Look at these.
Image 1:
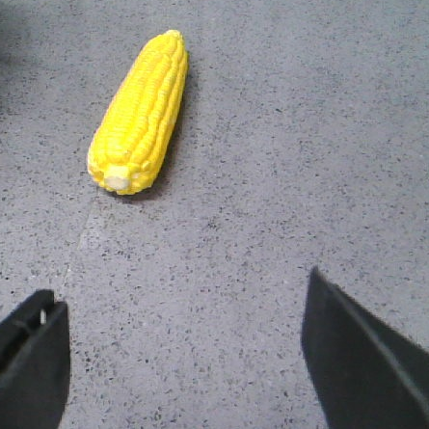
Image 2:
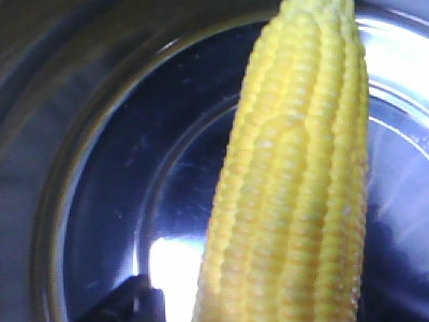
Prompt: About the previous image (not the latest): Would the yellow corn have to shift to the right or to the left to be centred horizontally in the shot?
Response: right

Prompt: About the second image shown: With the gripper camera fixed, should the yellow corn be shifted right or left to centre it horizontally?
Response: left

